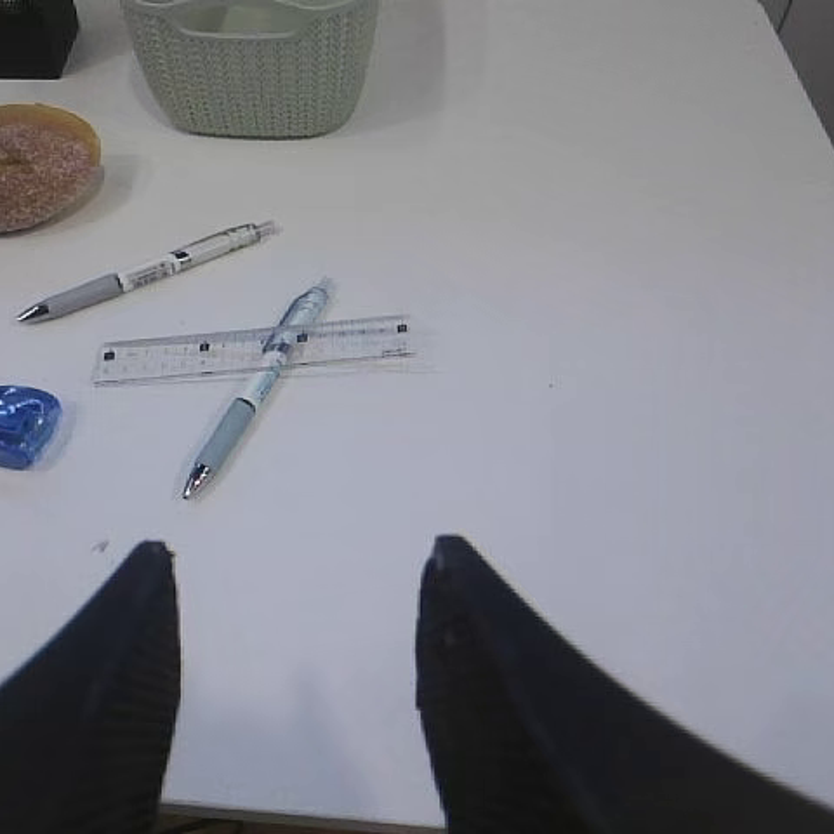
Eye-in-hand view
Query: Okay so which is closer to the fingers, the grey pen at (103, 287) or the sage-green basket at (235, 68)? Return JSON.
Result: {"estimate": "grey pen"}
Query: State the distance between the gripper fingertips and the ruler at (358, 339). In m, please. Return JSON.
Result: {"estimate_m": 0.315}
